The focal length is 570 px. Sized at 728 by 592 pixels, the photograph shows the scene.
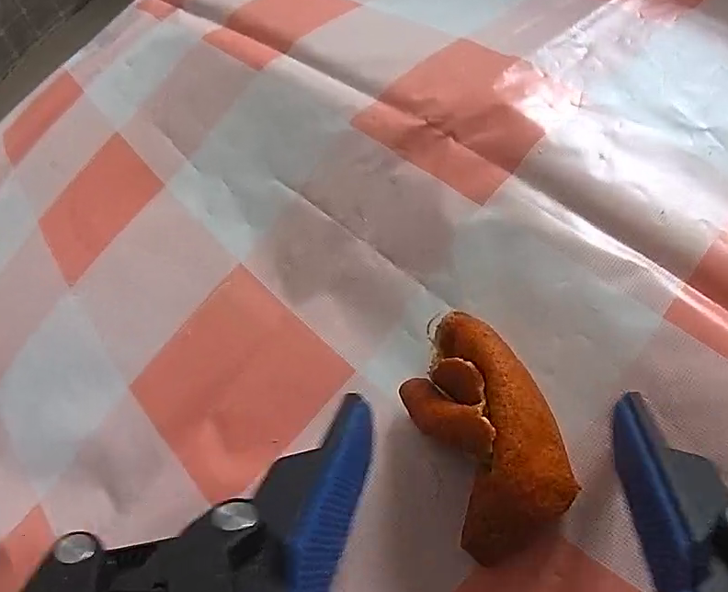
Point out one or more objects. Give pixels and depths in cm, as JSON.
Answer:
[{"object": "orange-and-white checked plastic cloth", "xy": [587, 109], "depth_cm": 15.9}]

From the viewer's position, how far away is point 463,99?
0.564 feet

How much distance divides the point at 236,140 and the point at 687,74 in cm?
16.3

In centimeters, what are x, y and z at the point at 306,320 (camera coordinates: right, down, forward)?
(-1.7, 0.7, 16.3)

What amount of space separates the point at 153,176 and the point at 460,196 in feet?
0.420

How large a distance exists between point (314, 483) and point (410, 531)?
46 mm

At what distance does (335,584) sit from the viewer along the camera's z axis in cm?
12.8

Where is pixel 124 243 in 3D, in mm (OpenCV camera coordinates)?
(-93, -19, 203)

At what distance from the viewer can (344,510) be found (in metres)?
0.100

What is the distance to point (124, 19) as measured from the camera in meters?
0.300

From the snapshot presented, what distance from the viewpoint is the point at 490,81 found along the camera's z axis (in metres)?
0.174

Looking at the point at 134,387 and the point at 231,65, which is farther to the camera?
the point at 231,65

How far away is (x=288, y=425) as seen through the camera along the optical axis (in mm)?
151

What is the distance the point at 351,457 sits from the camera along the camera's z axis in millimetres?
108

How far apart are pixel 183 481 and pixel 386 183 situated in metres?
0.106

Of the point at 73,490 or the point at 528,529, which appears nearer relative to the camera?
the point at 528,529

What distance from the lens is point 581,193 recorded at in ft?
0.474

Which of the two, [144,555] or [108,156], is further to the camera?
[108,156]
